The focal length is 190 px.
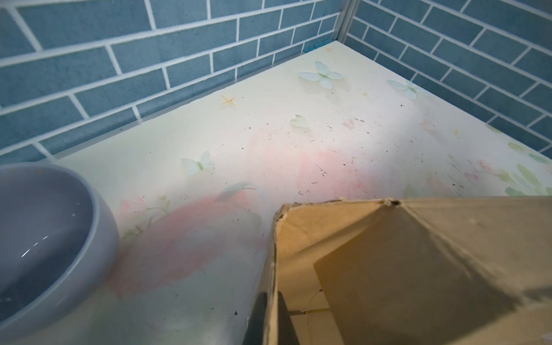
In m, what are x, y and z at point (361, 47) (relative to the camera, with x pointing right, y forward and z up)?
(0.302, 0.629, 0.427)

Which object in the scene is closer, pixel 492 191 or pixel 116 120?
pixel 116 120

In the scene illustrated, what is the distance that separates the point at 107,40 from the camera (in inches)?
9.51

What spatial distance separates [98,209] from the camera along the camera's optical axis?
5.70 inches

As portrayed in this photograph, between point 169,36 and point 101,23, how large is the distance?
8.2 cm

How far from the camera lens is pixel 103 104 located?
0.921 ft

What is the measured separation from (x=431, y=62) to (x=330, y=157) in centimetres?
48.9

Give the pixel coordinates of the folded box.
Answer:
(419,253)

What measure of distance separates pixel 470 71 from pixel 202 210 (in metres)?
0.714

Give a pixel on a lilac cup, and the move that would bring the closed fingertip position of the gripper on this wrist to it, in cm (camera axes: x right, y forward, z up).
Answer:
(45, 233), offset (-21.6, 9.4, 1.1)

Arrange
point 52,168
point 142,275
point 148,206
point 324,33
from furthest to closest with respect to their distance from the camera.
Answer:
point 324,33 > point 148,206 > point 142,275 > point 52,168

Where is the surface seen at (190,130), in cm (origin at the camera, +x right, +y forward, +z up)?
(-12.4, 30.8, 8.6)

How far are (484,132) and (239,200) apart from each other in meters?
0.587

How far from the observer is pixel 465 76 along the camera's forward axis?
1.649 feet

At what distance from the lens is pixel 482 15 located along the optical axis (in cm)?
43.9

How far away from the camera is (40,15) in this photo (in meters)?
0.195

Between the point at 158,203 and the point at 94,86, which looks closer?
the point at 158,203

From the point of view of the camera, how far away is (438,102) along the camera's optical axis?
1.621 ft

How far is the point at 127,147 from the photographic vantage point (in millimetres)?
273
